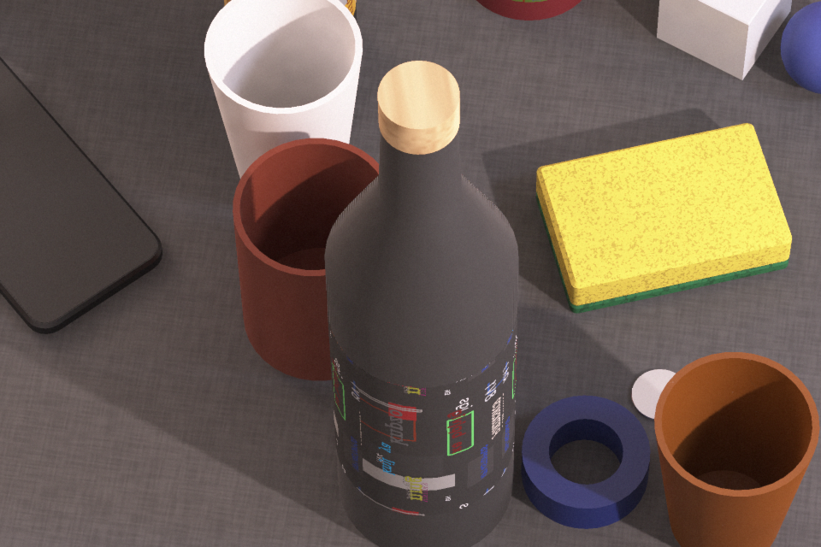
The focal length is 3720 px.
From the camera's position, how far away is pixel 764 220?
164.9 cm

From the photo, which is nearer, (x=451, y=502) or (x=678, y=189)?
(x=451, y=502)

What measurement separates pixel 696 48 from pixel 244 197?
0.822 feet

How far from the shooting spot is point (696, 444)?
5.206ft

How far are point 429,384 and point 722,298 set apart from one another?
238 mm

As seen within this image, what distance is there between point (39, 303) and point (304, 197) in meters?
0.128

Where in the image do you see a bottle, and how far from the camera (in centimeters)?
(422,332), 143.1 centimeters

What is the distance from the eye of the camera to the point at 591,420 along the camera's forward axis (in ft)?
5.270

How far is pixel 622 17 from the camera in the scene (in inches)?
68.37

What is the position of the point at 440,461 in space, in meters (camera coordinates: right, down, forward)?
(0.012, 0.077, 1.518)

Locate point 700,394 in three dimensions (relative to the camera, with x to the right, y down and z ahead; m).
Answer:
(0.122, 0.051, 1.560)

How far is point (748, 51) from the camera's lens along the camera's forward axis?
1702 mm

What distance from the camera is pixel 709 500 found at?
4.993ft

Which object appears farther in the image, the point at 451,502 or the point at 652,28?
the point at 652,28

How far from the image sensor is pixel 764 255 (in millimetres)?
1650

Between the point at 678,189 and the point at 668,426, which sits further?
the point at 678,189

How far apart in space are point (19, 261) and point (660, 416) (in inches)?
12.36

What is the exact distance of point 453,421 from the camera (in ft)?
4.896
